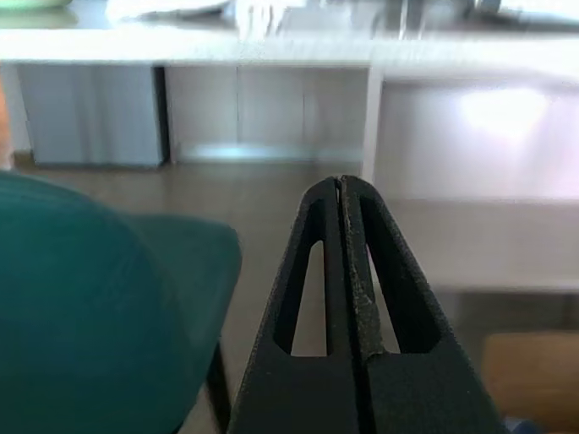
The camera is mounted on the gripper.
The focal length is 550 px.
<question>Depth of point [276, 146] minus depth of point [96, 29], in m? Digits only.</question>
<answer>1.92</answer>
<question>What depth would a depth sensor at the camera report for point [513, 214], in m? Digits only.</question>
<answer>1.07</answer>
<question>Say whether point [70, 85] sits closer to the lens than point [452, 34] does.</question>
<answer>No.</answer>
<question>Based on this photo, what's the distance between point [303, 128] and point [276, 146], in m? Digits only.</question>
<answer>0.16</answer>
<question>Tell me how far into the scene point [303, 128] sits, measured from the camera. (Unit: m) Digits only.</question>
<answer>2.59</answer>
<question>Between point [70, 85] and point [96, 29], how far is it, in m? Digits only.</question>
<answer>1.87</answer>
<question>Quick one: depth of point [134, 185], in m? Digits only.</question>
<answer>2.43</answer>
